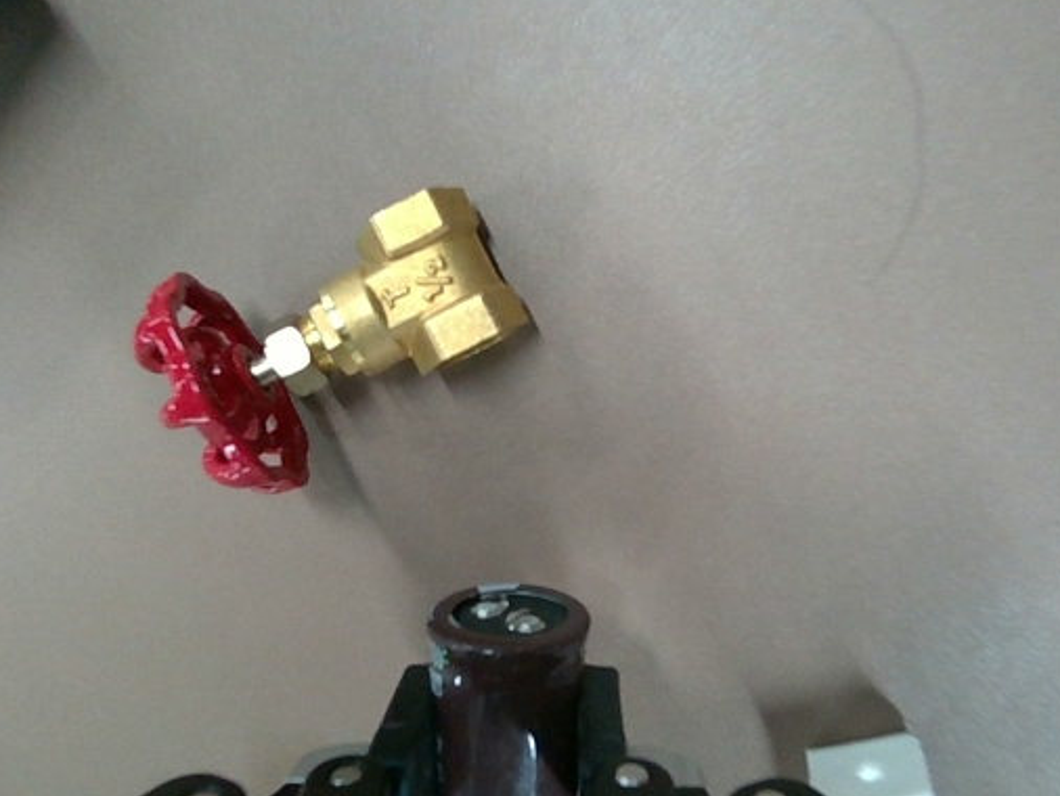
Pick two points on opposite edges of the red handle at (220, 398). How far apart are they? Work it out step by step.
Actual size ≈ 4.7 cm
Edges: (157, 290), (274, 491)
Size in pixels = √((274 - 157)² + (491 - 290)²) = 233 px
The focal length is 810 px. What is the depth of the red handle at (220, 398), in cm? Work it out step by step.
Distance from the camera = focal length · actual size / size in pixels = 810 · 4.7 / 233 = 16.3 cm
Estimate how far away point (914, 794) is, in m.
0.167
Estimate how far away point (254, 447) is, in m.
0.171
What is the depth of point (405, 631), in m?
0.210
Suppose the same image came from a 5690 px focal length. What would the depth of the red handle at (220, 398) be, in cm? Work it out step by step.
Distance from the camera = focal length · actual size / size in pixels = 5690 · 4.7 / 233 = 114.8 cm
